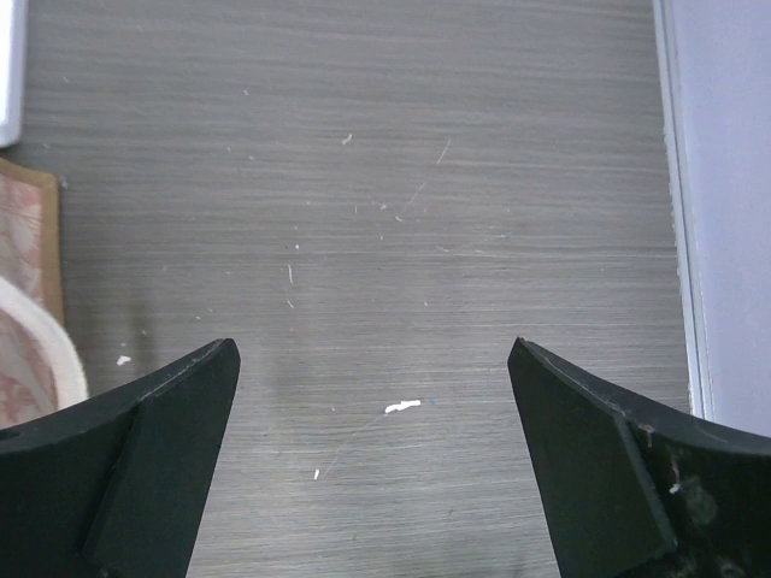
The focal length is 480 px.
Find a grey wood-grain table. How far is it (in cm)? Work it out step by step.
Pixel: (398, 180)
Endpoints: (65, 288), (676, 288)
Apparent size = 676 - 65 = 611 px
Actual size ≈ 55.6 cm
Distance from the camera = focal length × actual size / apparent size = 480 × 55.6 / 611 = 43.7 cm
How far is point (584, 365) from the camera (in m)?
0.44
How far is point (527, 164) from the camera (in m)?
0.46
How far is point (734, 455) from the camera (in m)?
0.06
